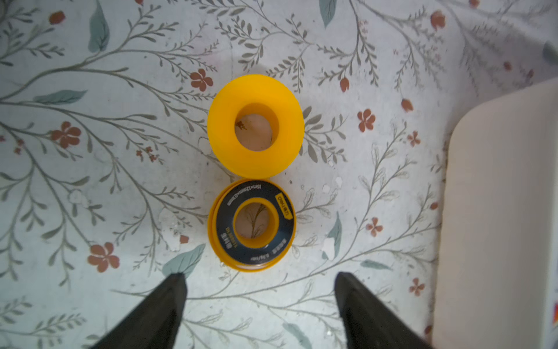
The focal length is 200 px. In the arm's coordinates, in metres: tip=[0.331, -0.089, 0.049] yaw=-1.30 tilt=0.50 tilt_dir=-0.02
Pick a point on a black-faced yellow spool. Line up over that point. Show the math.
Black-faced yellow spool: pixel (283, 224)
Going straight down, the gripper lands at: (259, 260)
Offset right in the image: about 0.015 m
Offset up in the image: about 0.021 m
Image right, in the arm's axes = (cos(yaw), sin(yaw)) = (cos(-1.30), sin(-1.30)) = (0.267, -0.964)
Image up, in the arm's axes = (-sin(yaw), cos(yaw)) = (0.964, 0.267)
Move = offset right * image right + offset up * image up = 0.015 * (0.267, -0.964) + 0.021 * (0.964, 0.267) = (0.024, -0.009) m
New position = tip + move = (0.331, -0.089) + (0.024, -0.009) = (0.355, -0.098) m
Distance to move = sqrt(0.024^2 + (-0.009)^2) = 0.026 m
Lined up already (within 0.02 m)? 0.026 >= 0.02, so no
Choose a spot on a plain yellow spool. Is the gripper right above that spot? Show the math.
Plain yellow spool: pixel (286, 127)
Going straight down, the gripper lands at: (259, 260)
Offset right in the image: about 0.016 m
Offset up in the image: about 0.077 m
Image right, in the arm's axes = (cos(yaw), sin(yaw)) = (cos(-1.30), sin(-1.30)) = (0.267, -0.964)
Image up, in the arm's axes = (-sin(yaw), cos(yaw)) = (0.964, 0.267)
Move = offset right * image right + offset up * image up = 0.016 * (0.267, -0.964) + 0.077 * (0.964, 0.267) = (0.079, 0.005) m
New position = tip + move = (0.331, -0.089) + (0.079, 0.005) = (0.410, -0.084) m
Distance to move = sqrt(0.079^2 + 0.005^2) = 0.079 m
Lined up (within 0.02 m)? 0.079 >= 0.02, so no
